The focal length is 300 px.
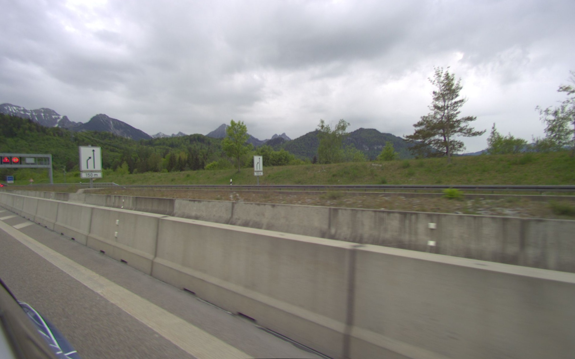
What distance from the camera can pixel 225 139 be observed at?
3991 centimetres

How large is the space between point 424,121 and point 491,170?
37.4 ft

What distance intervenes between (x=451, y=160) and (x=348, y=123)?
14508mm

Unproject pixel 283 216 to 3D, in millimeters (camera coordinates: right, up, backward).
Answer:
(3, -969, -7875)

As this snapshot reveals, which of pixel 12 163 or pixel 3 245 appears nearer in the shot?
pixel 3 245

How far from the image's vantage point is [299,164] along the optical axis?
41.1 m

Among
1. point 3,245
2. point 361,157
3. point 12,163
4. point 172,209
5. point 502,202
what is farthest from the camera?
point 12,163

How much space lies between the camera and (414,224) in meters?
5.69

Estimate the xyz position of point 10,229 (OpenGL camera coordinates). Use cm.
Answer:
(-924, -167, -1014)

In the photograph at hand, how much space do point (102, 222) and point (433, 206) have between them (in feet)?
23.0

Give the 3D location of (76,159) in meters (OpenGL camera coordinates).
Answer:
(-13.58, 1.22, -19.65)

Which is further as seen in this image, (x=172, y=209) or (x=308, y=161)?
(x=308, y=161)

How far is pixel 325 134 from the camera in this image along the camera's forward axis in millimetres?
37936

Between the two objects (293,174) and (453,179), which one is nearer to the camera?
(453,179)

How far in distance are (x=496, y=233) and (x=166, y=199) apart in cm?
1078

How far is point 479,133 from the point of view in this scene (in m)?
27.5

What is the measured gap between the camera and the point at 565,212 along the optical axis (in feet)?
15.7

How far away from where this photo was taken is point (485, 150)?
27.7m

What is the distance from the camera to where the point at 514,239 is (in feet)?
15.3

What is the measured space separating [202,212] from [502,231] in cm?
827

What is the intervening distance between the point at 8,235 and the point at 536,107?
124 feet

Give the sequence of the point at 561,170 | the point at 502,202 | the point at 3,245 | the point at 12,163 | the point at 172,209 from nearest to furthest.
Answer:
the point at 502,202
the point at 3,245
the point at 172,209
the point at 561,170
the point at 12,163

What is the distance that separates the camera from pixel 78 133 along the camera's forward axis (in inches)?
781
